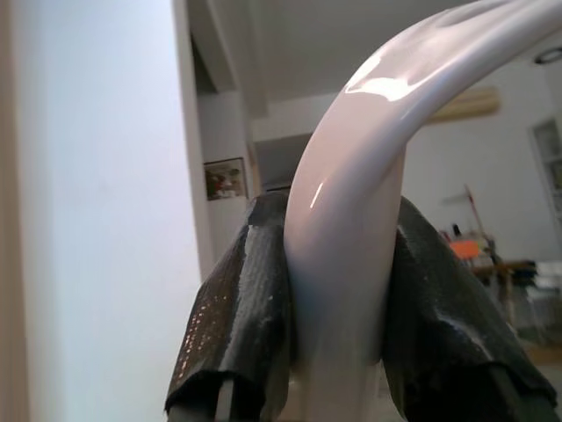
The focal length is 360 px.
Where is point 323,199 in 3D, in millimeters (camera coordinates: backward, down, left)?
(-58, -1, -7)

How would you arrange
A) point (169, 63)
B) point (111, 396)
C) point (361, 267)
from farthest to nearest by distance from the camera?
point (169, 63)
point (111, 396)
point (361, 267)

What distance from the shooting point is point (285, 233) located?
0.065m

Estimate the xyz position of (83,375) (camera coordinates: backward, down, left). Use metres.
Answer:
(-0.797, 0.392, 0.462)

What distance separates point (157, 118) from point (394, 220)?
0.930 meters

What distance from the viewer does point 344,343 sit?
6.6 cm

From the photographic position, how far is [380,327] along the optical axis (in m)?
0.067

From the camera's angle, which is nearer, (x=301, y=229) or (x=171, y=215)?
(x=301, y=229)

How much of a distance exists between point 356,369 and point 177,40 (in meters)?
1.058

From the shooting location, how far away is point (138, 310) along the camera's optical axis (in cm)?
80.2

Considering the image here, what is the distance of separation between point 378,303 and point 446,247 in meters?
0.017

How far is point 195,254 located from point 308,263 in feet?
2.602

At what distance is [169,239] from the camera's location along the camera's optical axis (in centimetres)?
83.0

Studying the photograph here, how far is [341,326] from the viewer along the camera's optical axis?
0.064 m

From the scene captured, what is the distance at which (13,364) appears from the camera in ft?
2.535

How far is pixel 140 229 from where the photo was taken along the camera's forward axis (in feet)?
2.754

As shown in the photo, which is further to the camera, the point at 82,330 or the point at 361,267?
the point at 82,330

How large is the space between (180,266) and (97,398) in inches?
13.96

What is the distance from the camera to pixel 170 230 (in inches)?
32.89

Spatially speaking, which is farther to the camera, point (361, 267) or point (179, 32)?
point (179, 32)

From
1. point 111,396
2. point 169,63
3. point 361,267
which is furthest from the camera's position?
point 169,63

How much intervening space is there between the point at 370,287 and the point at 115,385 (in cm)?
92.1

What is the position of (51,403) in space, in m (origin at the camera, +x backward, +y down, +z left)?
(-0.798, 0.456, 0.537)
